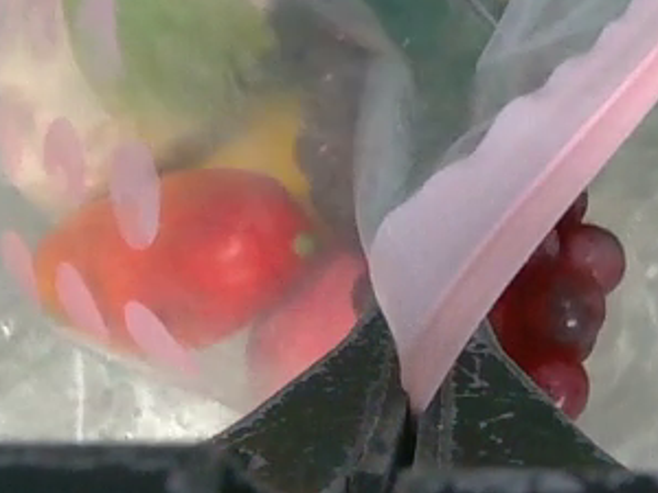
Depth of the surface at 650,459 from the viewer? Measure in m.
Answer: 0.465 m
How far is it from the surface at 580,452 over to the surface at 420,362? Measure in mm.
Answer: 26 mm
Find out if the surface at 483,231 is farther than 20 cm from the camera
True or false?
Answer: false
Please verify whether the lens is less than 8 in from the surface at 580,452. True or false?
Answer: true
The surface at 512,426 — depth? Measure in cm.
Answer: 8.5 cm
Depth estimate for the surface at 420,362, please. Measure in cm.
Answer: 10.1 cm
